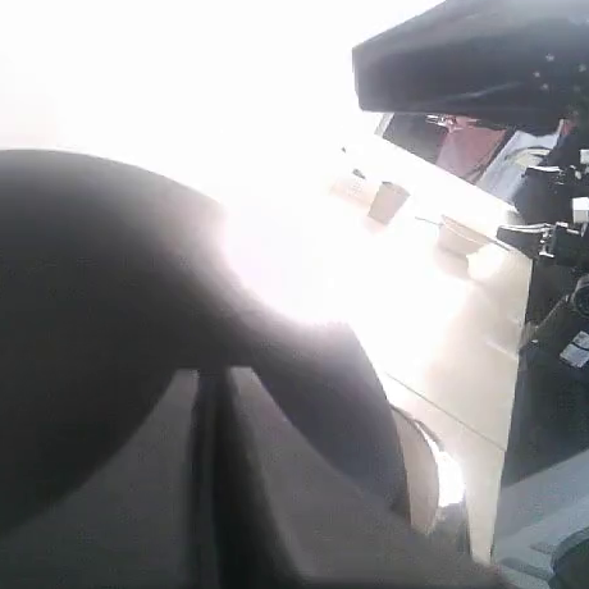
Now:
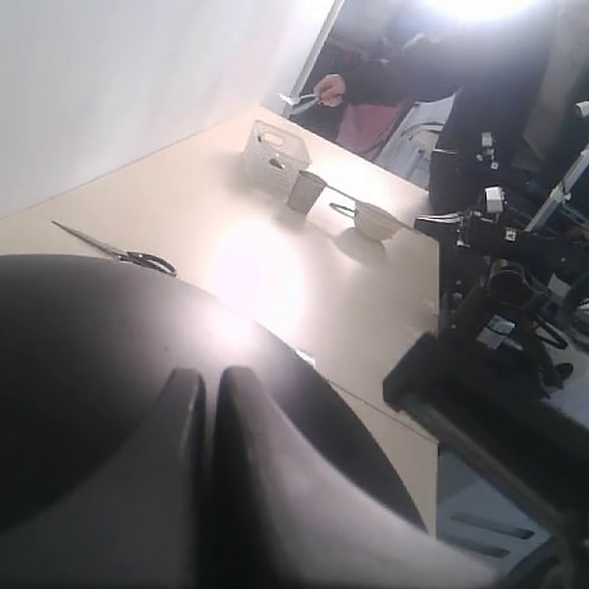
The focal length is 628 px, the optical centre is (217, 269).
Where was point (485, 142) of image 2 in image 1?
[585, 159]
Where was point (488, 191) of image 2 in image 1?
[575, 201]
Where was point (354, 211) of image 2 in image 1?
[438, 225]
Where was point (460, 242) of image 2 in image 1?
[543, 252]
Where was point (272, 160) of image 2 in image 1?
[355, 171]
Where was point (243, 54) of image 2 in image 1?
[332, 69]
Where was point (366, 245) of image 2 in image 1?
[449, 258]
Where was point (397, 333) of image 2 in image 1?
[473, 343]
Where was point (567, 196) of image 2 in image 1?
out of view
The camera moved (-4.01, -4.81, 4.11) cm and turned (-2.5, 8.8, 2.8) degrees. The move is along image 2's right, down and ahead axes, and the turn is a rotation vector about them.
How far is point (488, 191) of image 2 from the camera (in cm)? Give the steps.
Match in image 1: (575, 201)
Lens distortion: small
With the camera's turn undone = (575, 201) rotated by (2.5, -8.8, -2.8) degrees = (454, 165)
Disparity in x = 454 - 488 = -34 px
Pixels from centre = 454 - 217 = 237 px
Depth = (focal length × move right - pixels from centre × move ahead) / disparity = (628 × (-4.01) - 237 × 4.11) / (-34) = (-2518.28 - 974.07) / (-34) = -3492.35 / (-34) = 102.7 cm
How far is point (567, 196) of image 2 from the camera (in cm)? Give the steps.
Match in image 1: out of view, so can't triangulate
Depth by eye ≈ 114.7 cm
